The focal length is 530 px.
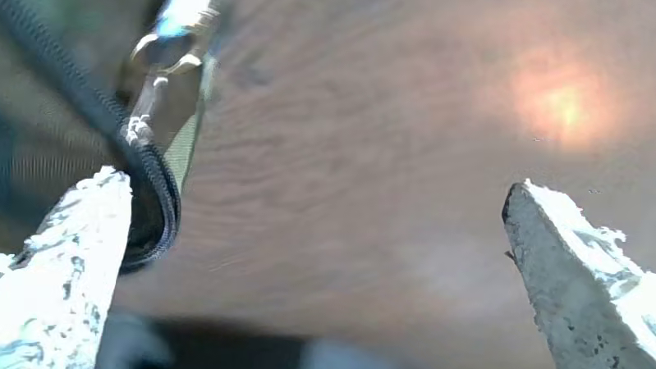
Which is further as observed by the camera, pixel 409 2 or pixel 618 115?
pixel 618 115

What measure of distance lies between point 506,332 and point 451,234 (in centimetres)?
23.2

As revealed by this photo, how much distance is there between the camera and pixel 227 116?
14.80 inches

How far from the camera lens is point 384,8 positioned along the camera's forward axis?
0.318 m

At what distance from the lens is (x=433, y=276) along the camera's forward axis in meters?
0.549

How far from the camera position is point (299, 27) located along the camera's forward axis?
0.325 metres

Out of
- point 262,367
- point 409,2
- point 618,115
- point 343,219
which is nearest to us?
point 409,2

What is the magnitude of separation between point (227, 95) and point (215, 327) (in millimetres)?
369

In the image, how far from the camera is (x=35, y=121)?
375mm

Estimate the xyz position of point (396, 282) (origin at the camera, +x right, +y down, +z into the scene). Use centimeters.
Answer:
(7.0, 10.4, 55.8)

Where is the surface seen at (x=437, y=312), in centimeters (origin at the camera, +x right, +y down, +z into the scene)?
(12.3, 14.6, 60.7)

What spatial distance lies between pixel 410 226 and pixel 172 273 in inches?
9.85

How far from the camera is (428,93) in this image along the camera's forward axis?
0.365 metres

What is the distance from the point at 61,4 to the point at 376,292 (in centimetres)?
40.7

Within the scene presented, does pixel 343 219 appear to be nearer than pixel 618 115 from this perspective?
No

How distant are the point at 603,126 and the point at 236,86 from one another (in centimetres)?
25.6

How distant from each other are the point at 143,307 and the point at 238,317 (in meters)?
0.113

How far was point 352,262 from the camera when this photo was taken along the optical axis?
0.527 m

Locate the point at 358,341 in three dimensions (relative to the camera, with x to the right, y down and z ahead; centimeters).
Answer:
(3.8, 20.2, 67.0)

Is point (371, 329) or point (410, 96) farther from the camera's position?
point (371, 329)

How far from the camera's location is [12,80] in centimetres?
34.5

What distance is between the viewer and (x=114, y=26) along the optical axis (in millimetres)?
321

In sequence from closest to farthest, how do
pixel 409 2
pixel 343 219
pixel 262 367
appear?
1. pixel 409 2
2. pixel 343 219
3. pixel 262 367
